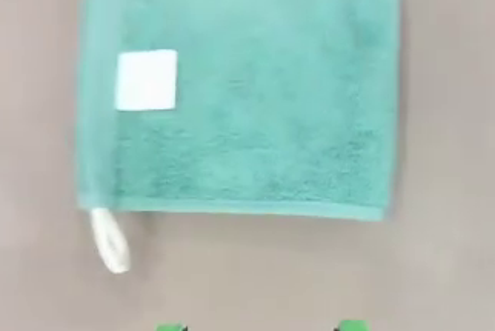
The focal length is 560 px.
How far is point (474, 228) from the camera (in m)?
0.315
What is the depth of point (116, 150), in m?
0.285
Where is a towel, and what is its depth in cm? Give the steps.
Location: (251, 28)
Endpoints: (80, 50), (398, 50)
Size in the image = 398 - 80 = 318 px
Real size ≈ 17.3 cm
Distance = focal length × real size / size in the image = 560 × 17.3 / 318 = 30.5 cm
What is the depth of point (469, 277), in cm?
31.5
